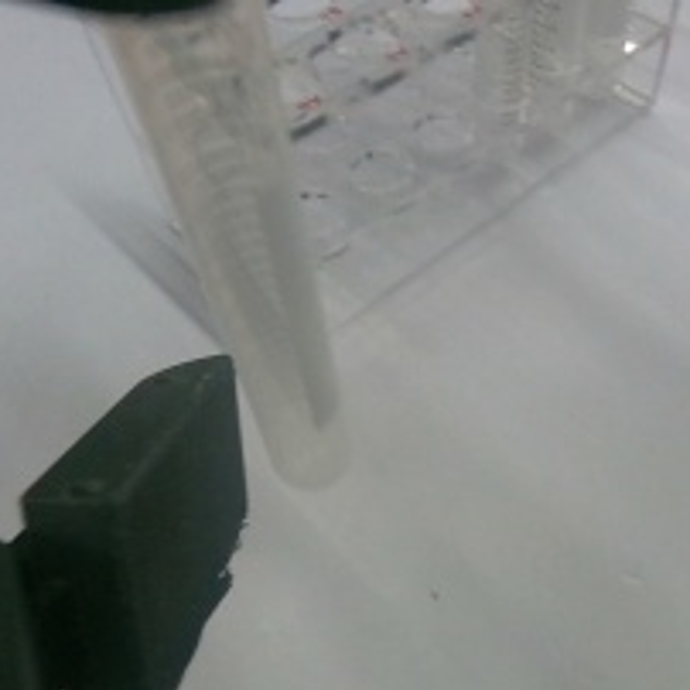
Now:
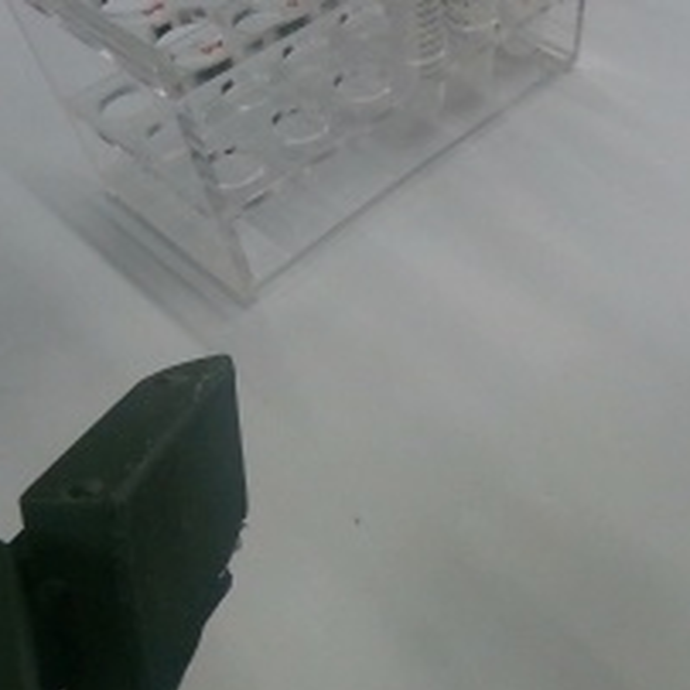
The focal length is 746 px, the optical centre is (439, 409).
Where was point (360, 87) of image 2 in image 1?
[444, 135]
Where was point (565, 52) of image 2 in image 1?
[643, 97]
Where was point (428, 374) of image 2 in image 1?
[506, 439]
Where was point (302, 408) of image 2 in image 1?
[375, 470]
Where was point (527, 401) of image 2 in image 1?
[609, 474]
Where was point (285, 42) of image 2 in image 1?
[379, 96]
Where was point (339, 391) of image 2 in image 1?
[414, 453]
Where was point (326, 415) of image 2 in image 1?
[400, 479]
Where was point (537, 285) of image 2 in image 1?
[617, 347]
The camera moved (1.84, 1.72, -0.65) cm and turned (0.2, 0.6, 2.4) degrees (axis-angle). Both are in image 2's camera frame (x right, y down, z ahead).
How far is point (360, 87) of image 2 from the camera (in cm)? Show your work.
Same point in image 1: (444, 135)
Lens distortion: small
Without the rotation = (444, 135) rotated by (-0.2, -0.6, -2.4) degrees = (425, 138)
Shift in x = 425 - 360 = 65 px
Pixels from centre = 425 - 439 = -14 px
Depth = (focal length · move right - pixels from centre · move ahead) / shift = (746 · 1.84 - (-14) · (-0.65)) / 65 = (1372.64 - 9.1) / 65 = 1363.54 / 65 = 21.0 cm
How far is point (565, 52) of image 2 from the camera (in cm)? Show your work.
Same point in image 1: (643, 97)
Lens distortion: small
Without the rotation = (643, 97) rotated by (-0.2, -0.6, -2.4) degrees = (621, 93)
Shift in x = 621 - 565 = 56 px
Pixels from centre = 621 - 439 = 182 px
Depth = (focal length · move right - pixels from centre · move ahead) / shift = (746 · 1.84 - 182 · (-0.65)) / 56 = (1372.64 - (-118.3)) / 56 = 1490.94 / 56 = 26.6 cm
